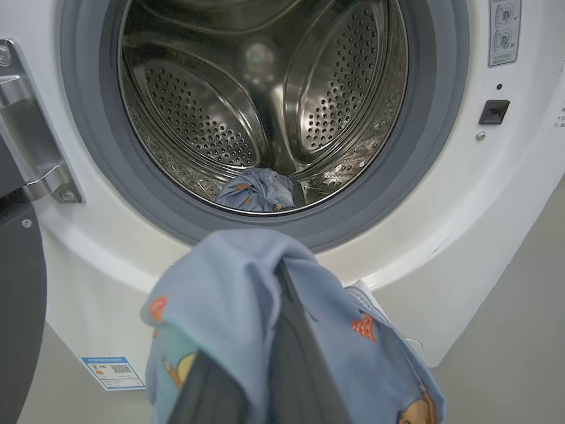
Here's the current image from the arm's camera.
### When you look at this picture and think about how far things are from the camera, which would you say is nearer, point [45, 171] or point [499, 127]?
point [45, 171]

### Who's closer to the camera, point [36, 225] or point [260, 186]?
point [36, 225]

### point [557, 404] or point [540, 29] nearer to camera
point [540, 29]

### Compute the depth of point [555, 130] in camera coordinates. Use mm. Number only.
243

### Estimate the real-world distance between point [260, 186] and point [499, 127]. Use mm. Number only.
279

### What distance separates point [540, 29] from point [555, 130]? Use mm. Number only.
85

